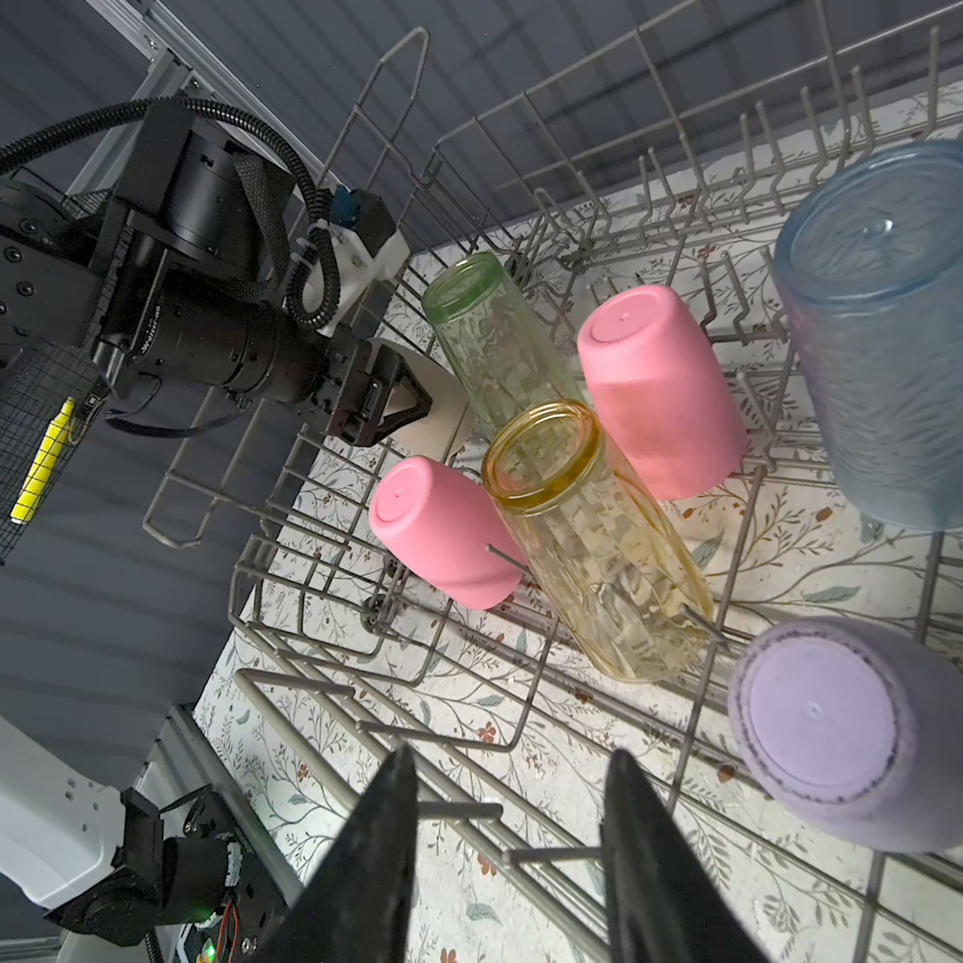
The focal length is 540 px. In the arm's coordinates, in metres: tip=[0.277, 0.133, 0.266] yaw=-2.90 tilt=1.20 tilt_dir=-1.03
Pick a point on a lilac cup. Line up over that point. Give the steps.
Lilac cup: pixel (859, 733)
Where the gripper would land: (825, 846)
Gap right in the picture ≈ 0.046 m
Gap up in the picture ≈ 0.018 m
Picture right, in the arm's axes = (cos(yaw), sin(yaw)) = (cos(-2.90), sin(-2.90)) = (-0.971, -0.239)
Picture up, in the arm's axes = (-sin(yaw), cos(yaw)) = (0.239, -0.971)
Move = gap right × picture right + gap up × picture up = 0.046 × (-0.971, -0.239) + 0.018 × (0.239, -0.971) = (-0.040, -0.028) m
New position = tip + move = (0.277, 0.133) + (-0.040, -0.028) = (0.237, 0.105) m
Length of the move = √((-0.040)² + (-0.028)²) = 0.049 m
Lined up to begin with (within 0.02 m)? 0.049 ≥ 0.02, so no
